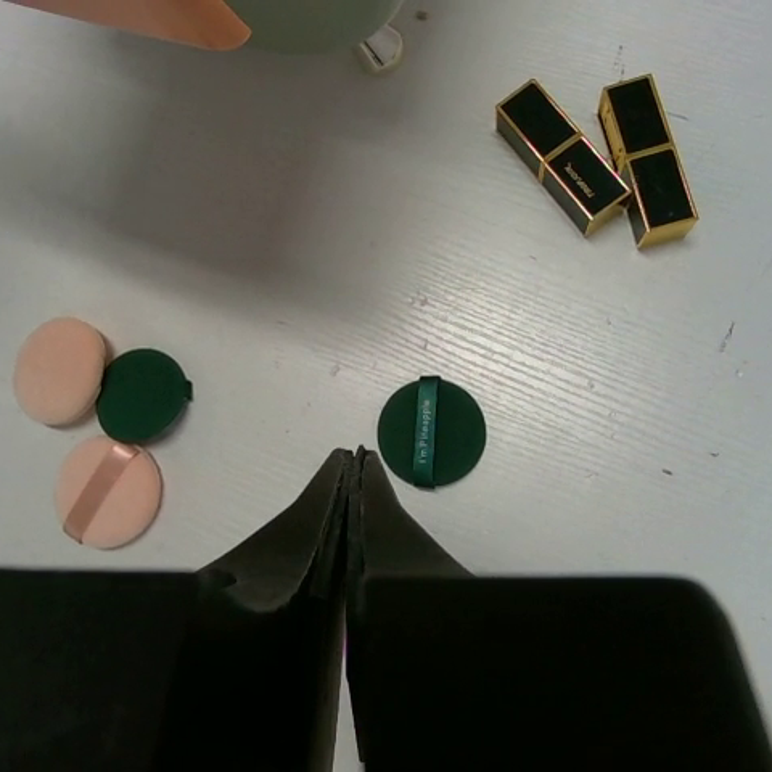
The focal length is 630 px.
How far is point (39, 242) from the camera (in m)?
0.363
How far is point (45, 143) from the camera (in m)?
0.370
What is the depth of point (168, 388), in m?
0.330
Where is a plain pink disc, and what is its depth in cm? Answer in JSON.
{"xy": [61, 361], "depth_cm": 33.8}
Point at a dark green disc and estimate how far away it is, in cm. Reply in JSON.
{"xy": [147, 390], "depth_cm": 33.1}
